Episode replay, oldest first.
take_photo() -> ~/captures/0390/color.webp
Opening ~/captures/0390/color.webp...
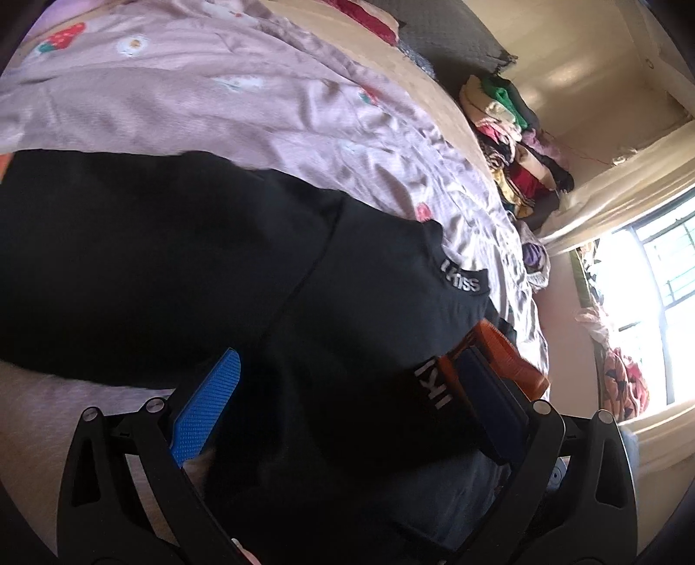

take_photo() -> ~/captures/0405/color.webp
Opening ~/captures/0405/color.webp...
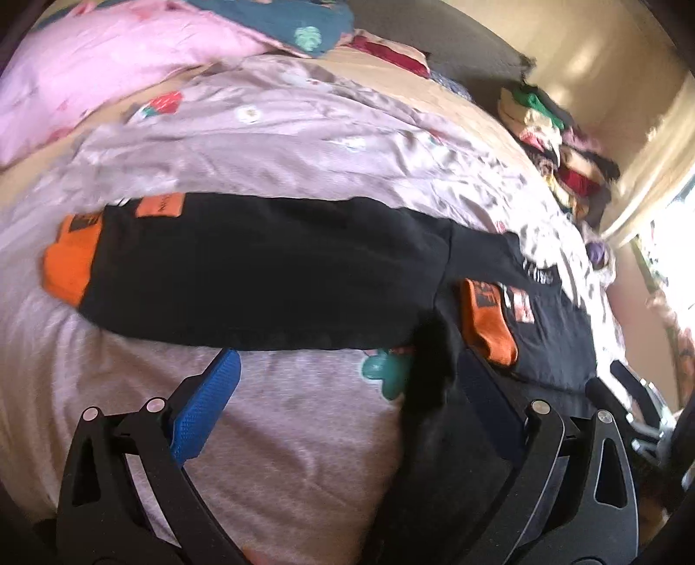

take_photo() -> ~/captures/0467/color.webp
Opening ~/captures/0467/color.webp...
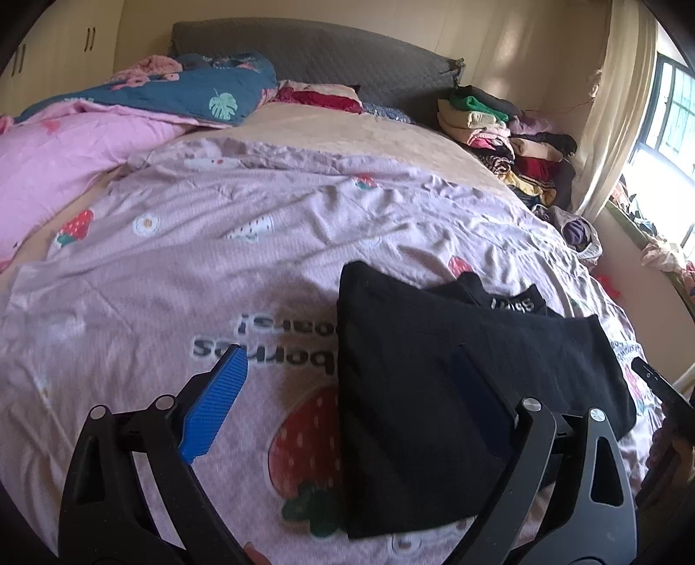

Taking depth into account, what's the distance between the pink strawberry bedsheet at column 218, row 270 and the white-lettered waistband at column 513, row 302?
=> My estimate is 35.7 centimeters.
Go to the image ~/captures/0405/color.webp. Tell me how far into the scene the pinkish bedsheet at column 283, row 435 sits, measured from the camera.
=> Around 12.9 centimeters.
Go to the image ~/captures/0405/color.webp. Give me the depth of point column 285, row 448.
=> Point column 285, row 448 sits about 12.6 centimeters away.
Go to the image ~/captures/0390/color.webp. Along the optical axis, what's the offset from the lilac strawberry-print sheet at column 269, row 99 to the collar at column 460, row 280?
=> 9.2 centimeters.
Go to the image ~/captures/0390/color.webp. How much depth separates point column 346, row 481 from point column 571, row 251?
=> It's 127.0 centimeters farther away.
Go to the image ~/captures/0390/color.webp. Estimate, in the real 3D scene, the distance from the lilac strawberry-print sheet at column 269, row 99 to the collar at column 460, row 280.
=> They're about 30.2 centimeters apart.
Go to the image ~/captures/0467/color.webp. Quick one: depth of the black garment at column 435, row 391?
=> Its depth is about 18.3 centimeters.
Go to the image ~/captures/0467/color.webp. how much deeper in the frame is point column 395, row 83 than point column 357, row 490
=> By about 132.6 centimeters.
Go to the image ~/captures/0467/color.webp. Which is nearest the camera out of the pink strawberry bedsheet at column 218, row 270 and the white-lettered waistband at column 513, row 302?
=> The pink strawberry bedsheet sits closer.
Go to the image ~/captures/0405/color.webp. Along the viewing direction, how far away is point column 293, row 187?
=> The depth is 24.6 centimeters.
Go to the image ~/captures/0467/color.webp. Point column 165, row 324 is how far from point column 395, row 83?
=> Best guess: 191.7 centimeters.
